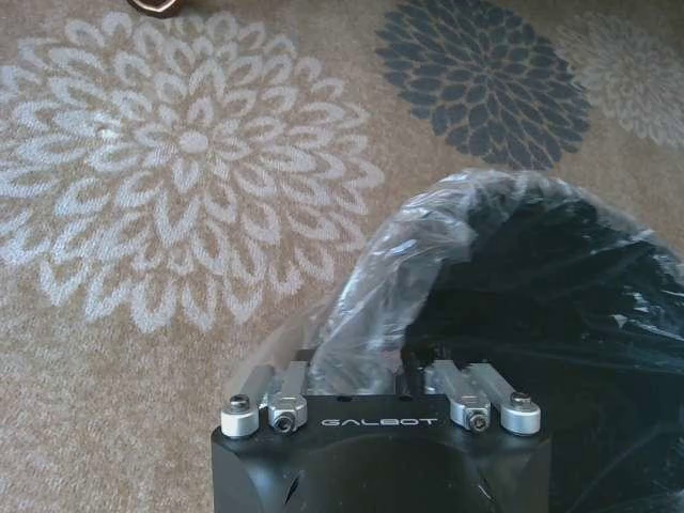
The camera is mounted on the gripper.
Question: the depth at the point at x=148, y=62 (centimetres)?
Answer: Maybe 51.3 cm.

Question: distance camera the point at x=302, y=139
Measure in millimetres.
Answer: About 528 mm.

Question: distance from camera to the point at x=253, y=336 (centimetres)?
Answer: 41.6 cm.

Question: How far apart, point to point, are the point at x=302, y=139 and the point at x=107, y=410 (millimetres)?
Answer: It's about 362 mm.

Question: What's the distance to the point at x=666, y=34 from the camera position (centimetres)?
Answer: Somewhere near 88.4 cm.

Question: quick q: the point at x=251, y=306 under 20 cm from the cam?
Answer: no

